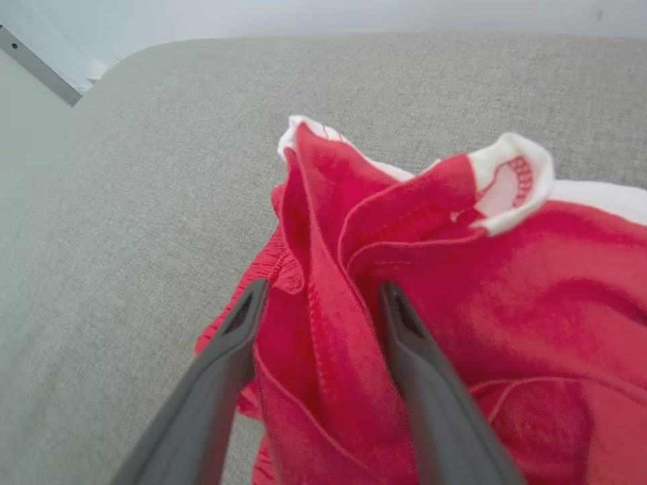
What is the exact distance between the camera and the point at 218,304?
167mm

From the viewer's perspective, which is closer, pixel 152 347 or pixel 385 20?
pixel 152 347

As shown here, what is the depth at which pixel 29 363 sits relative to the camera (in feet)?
0.67

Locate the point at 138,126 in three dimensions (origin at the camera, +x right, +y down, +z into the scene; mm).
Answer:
(-158, -99, 282)

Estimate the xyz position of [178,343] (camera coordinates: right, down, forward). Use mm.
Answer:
(-73, 51, 166)

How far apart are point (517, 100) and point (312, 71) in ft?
0.46

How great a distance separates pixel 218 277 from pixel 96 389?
8.9 centimetres

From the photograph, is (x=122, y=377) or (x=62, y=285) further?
(x=62, y=285)

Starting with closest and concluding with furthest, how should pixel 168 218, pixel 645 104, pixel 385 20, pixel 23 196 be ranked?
pixel 645 104
pixel 168 218
pixel 23 196
pixel 385 20

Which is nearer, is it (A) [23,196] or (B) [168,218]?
(B) [168,218]

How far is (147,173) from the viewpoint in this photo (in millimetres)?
241

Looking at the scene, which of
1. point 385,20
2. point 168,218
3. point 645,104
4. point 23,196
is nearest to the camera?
point 645,104

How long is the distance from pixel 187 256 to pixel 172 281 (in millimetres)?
15

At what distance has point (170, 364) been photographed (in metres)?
0.16

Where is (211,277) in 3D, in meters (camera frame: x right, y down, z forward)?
(-0.059, 0.019, 0.176)

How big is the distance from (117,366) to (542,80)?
27.7 cm

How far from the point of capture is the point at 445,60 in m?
0.21

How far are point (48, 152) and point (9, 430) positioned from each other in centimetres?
26.5

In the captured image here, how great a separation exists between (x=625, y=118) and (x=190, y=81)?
0.31 meters

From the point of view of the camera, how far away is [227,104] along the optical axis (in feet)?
0.83

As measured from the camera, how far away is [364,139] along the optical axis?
0.19m

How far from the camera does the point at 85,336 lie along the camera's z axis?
0.19 meters

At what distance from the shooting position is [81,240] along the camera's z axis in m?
0.23
